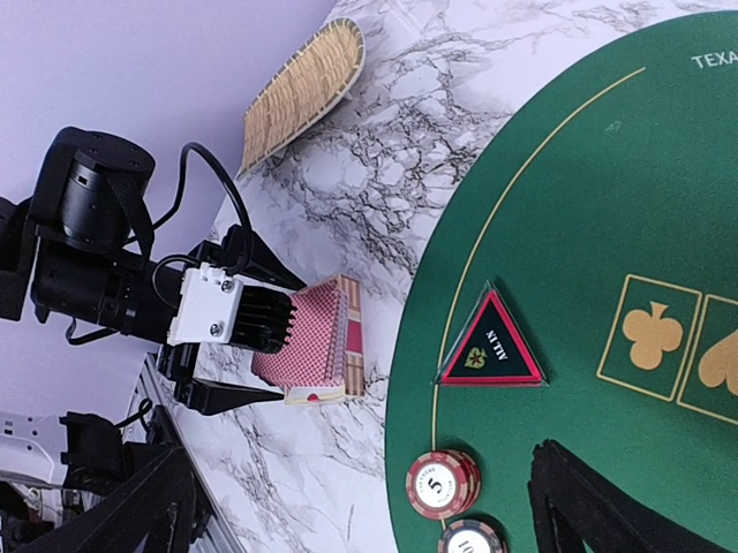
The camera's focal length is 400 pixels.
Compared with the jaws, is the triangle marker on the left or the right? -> right
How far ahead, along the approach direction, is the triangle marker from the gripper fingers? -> 113 mm
